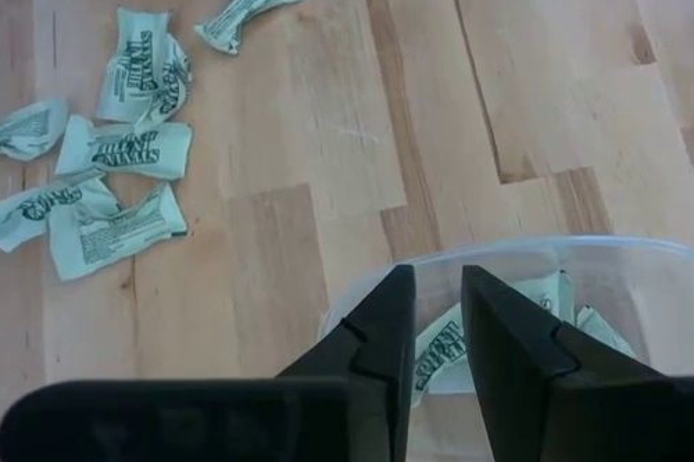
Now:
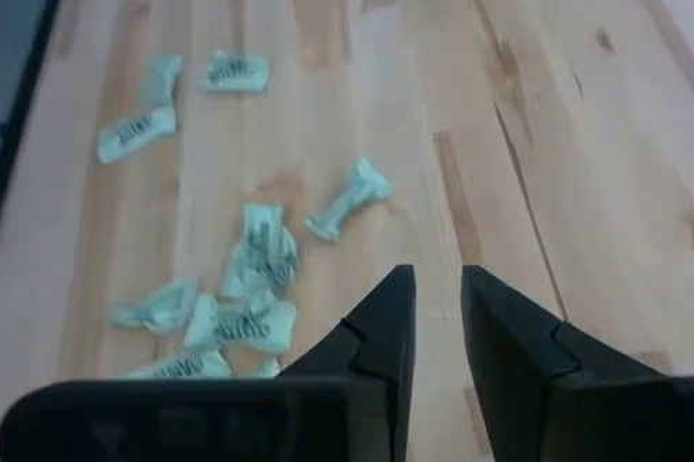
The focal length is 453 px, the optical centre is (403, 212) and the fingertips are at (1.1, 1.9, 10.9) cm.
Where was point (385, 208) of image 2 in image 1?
[293, 15]
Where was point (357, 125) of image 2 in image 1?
out of view
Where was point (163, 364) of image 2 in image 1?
[33, 193]
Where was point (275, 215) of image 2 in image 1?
[159, 23]
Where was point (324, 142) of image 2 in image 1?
out of view
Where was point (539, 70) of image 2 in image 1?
out of view
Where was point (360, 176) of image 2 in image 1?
out of view
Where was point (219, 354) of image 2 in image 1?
[102, 183]
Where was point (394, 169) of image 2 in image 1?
out of view
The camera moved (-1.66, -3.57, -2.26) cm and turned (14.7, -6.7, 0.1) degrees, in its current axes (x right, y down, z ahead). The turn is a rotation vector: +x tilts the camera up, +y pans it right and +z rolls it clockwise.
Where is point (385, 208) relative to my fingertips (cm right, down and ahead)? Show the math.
In image 1: (293, 15)
Lens distortion: small
Corrected for the turn = (293, 15) rotated by (-14.7, 6.7, -0.1) degrees = (354, 145)
Disparity in y = 145 - 208 = -63 px
Pixels from centre = 145 - 212 = -67 px
Depth = (focal length · move down - pixels from centre · move ahead) / disparity = (453 · (-3.57) - (-67) · (-2.26)) / (-63) = (-1617.21 - 151.42) / (-63) = -1768.63 / (-63) = 28.1 cm
Right of the camera = (x - centre x) · depth / focal length = (385 - 403) · 28.1 / 453 = -1.1 cm
Down from the camera = (y - centre y) · depth / focal length = (208 - 212) · 28.1 / 453 = -0.2 cm
From the fingertips = (right, down, depth) - fingertips = (-1.1, -0.2, 28.1) - (1.1, 1.9, 10.9) = (-2.2, -2.1, 17.2) cm
Between the fingers? no
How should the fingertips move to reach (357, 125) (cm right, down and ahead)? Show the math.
In image 1: out of view, so can't triangulate
Estimated depth ≈ 30.7 cm
Right of the camera = (x - centre x) · depth / focal length = (357 - 403) · 30.7 / 453 = -3.1 cm
Down from the camera = (y - centre y) · depth / focal length = (125 - 212) · 30.7 / 453 = -5.9 cm
From the fingertips = (right, down, depth) - fingertips = (-3.1, -5.9, 30.7) - (1.1, 1.9, 10.9) = (-4.2, -7.8, 19.8) cm
Between the fingers? no
